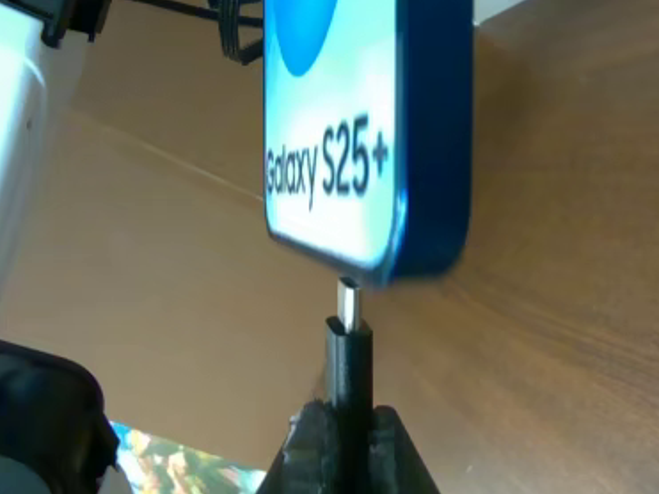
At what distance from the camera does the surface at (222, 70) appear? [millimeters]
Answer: Roughly 836 millimeters.
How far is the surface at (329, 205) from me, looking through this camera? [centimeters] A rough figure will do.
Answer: Roughly 8 centimeters.
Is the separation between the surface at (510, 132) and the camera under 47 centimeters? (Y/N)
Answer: N.
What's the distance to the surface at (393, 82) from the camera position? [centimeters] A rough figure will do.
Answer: Roughly 5 centimeters.
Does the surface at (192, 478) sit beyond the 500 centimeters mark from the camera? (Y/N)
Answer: N.
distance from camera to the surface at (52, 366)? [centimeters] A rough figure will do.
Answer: Roughly 34 centimeters.
